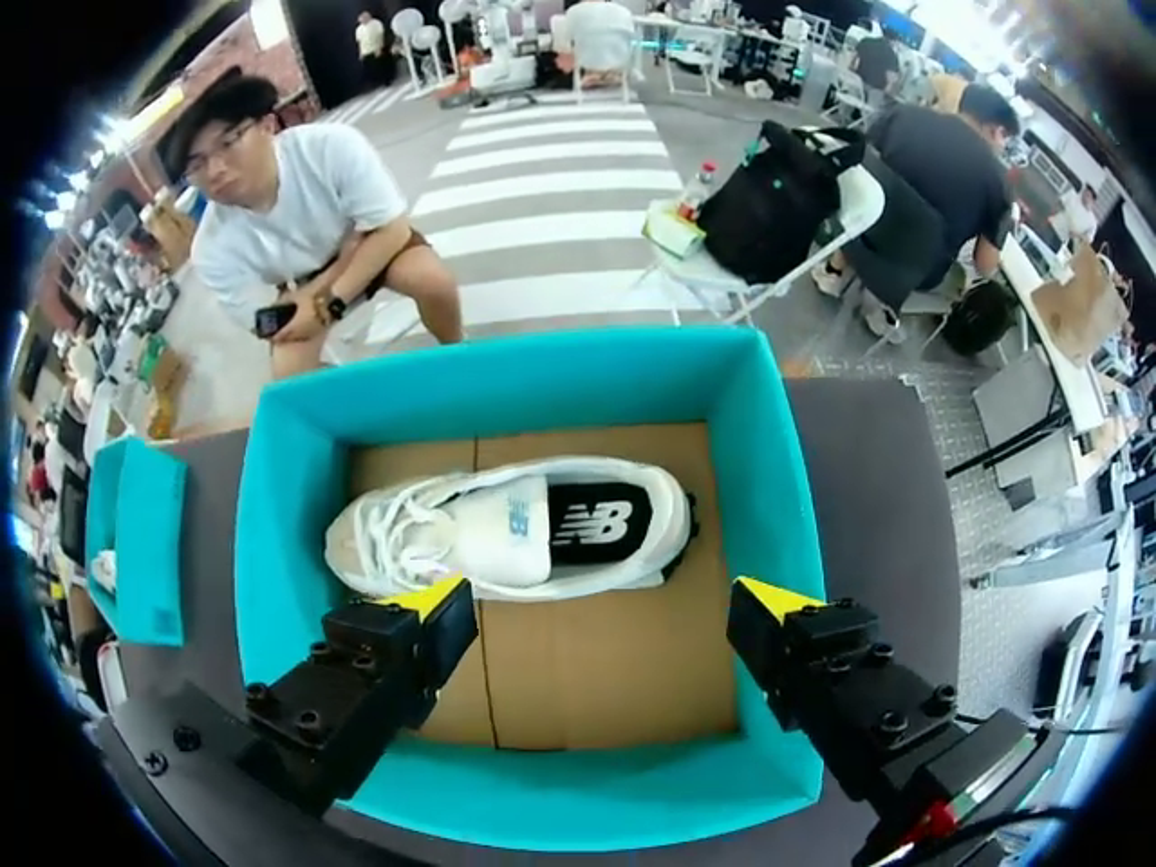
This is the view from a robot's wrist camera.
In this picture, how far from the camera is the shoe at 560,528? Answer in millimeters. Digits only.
266
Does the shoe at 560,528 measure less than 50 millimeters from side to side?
Nope
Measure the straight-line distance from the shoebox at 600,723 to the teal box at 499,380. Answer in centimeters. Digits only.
28.2
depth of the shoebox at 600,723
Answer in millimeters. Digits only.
252
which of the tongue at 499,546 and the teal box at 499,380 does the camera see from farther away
teal box
